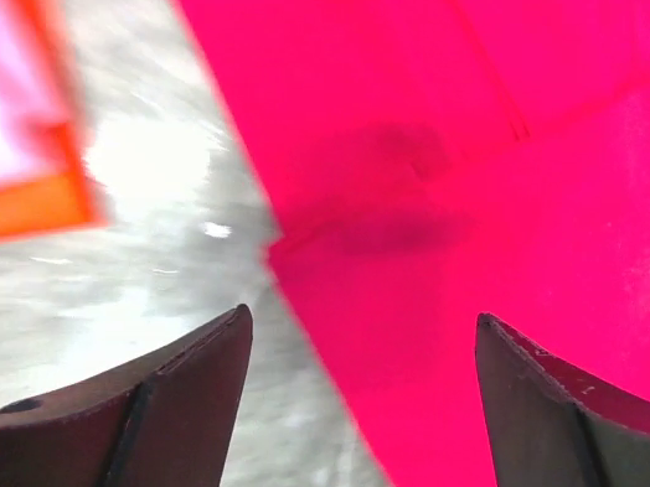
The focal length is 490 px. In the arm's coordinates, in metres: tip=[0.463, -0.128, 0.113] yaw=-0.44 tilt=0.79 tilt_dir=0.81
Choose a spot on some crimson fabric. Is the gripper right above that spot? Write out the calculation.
Crimson fabric: pixel (503, 140)
Going straight down, the gripper lands at: (313, 274)
Offset right in the image: about 0.093 m
Offset up in the image: about 0.067 m
Image right, in the arm's axes = (cos(yaw), sin(yaw)) = (cos(-0.44), sin(-0.44)) = (0.905, -0.426)
Image up, in the arm's axes = (-sin(yaw), cos(yaw)) = (0.426, 0.905)
Move = offset right * image right + offset up * image up = 0.093 * (0.905, -0.426) + 0.067 * (0.426, 0.905) = (0.113, 0.021) m
New position = tip + move = (0.463, -0.128) + (0.113, 0.021) = (0.576, -0.107) m
Length of the move = sqrt(0.113^2 + 0.021^2) = 0.115 m
Lined up (within 0.02 m)? 0.115 >= 0.02, so no
